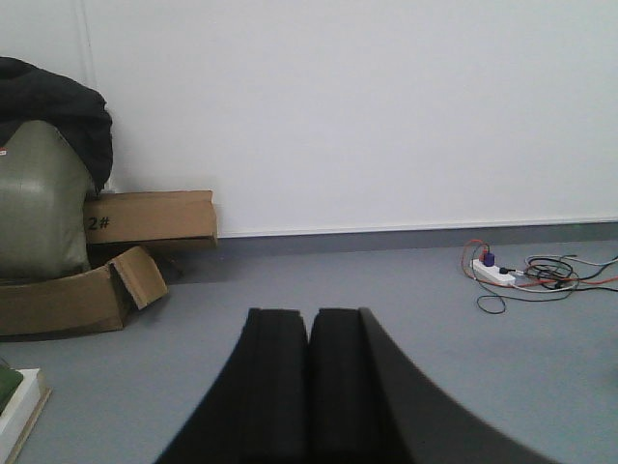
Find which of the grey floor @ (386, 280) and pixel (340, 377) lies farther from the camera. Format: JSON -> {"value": "grey floor @ (386, 280)"}
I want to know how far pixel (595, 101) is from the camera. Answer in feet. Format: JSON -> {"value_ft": 7.0}
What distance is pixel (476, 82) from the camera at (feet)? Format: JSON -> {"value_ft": 6.7}
